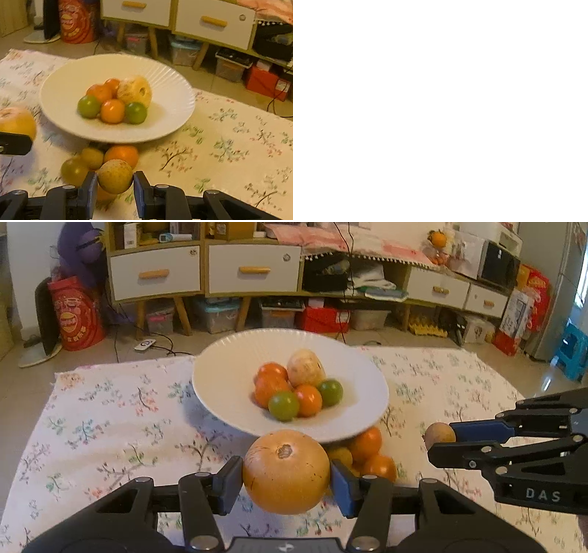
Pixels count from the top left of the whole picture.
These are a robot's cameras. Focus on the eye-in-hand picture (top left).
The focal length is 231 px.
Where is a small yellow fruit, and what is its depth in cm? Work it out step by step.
Position in the image: (115, 176)
Edge pixels: (103, 189), (127, 163)
Size in pixels = √((127 - 103)² + (189 - 163)²) = 35 px
Physical size ≈ 2.2 cm
Distance from the camera = focal length × physical size / size in pixels = 231 × 2.2 / 35 = 14.5 cm
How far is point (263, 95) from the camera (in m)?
0.967
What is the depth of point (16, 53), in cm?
48.4
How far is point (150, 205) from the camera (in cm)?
9.3
